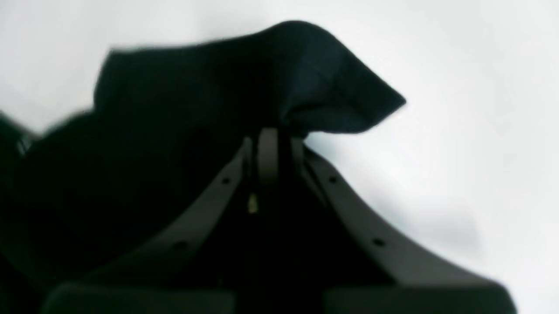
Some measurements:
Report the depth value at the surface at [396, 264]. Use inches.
It's 2.0 in away.
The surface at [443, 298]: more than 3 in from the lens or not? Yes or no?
No.
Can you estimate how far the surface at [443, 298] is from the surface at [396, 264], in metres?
About 0.013 m.
